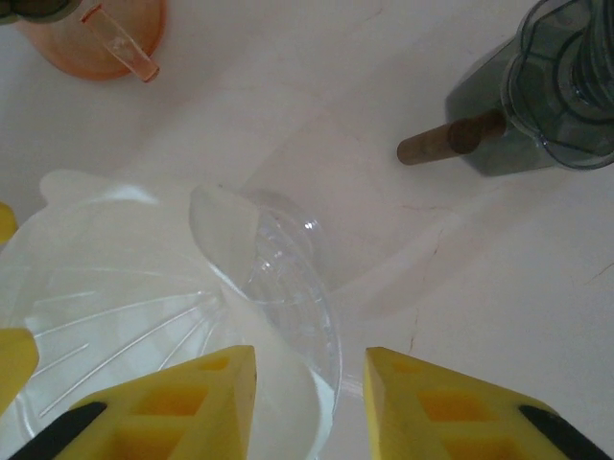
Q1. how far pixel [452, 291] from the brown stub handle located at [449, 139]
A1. Looks like 0.143 m.

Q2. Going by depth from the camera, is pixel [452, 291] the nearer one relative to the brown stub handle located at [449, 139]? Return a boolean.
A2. false

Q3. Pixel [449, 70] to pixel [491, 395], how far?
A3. Straight line: 0.278 m.

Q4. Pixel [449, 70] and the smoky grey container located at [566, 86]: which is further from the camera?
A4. Pixel [449, 70], by depth.

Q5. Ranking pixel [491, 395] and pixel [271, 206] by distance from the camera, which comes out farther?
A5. Pixel [271, 206] sits farther back.

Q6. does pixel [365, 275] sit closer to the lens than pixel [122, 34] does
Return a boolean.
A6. false

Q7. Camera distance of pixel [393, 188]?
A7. Estimated at 0.293 m.

